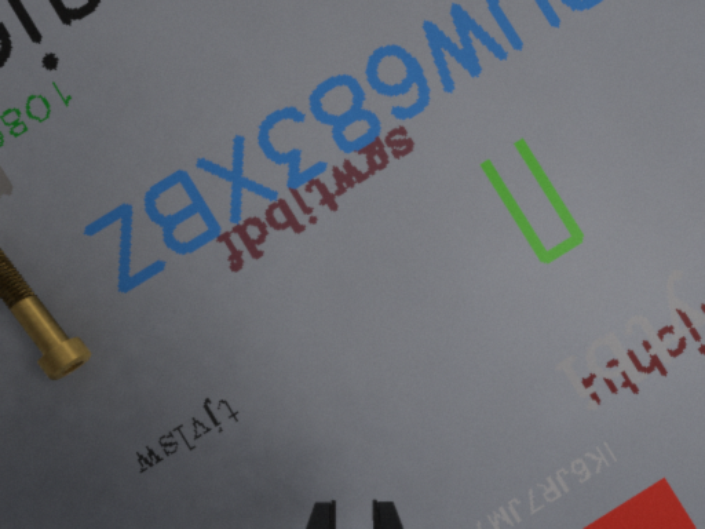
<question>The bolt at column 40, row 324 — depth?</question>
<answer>~141 mm.</answer>
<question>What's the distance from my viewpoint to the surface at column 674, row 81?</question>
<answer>~152 mm.</answer>
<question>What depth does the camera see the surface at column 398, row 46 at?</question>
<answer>~153 mm.</answer>
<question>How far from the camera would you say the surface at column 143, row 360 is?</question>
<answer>~150 mm.</answer>
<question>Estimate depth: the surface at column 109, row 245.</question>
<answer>~151 mm.</answer>
